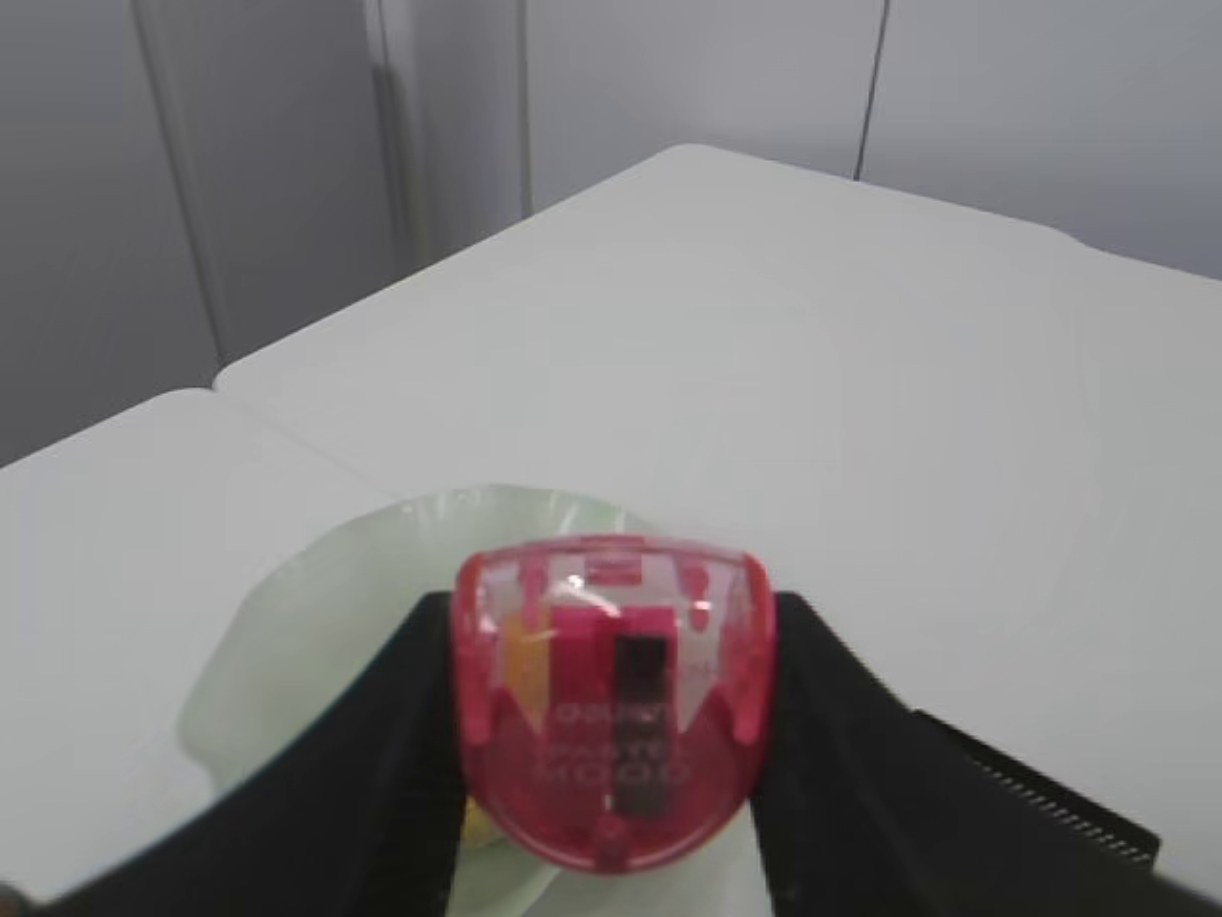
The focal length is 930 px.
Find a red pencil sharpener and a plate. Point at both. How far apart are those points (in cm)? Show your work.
Red pencil sharpener: pixel (617, 725), depth: about 10.0 cm
Plate: pixel (346, 633), depth: about 44.0 cm
Offset in the image plane: about 14.2 cm
Depth offset = 44.0 - 10.0 = 34.0 cm
Straight-line distance = sqrt(offset in the image plane^2 + depth offset^2) = sqrt(14.2^2 + 34.0^2) = 36.8 cm
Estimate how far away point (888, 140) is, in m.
1.005
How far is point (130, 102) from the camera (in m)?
1.056
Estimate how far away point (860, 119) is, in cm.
100.1
